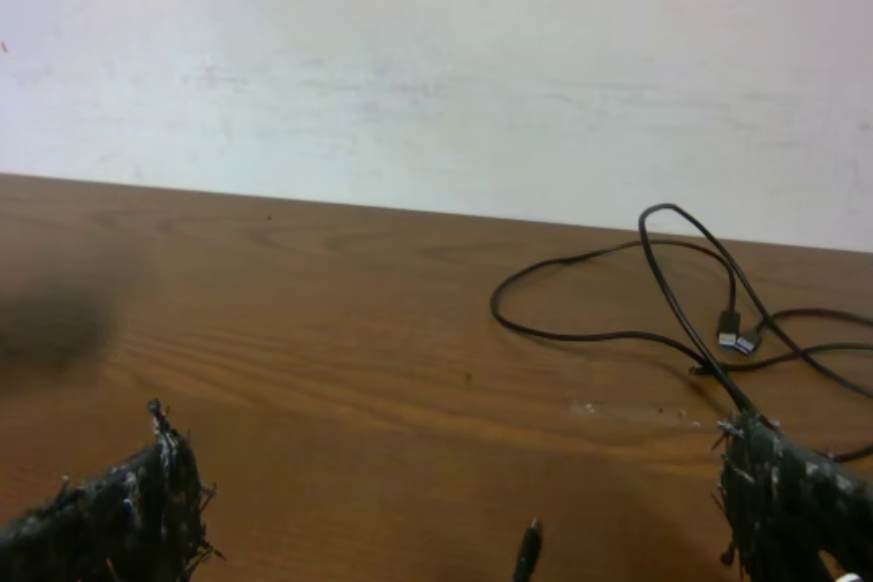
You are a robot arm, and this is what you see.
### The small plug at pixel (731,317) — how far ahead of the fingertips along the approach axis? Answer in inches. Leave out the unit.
12.7

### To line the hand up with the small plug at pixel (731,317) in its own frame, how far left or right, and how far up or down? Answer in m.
0.236 to the right, 0.135 down

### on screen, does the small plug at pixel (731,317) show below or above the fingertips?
above

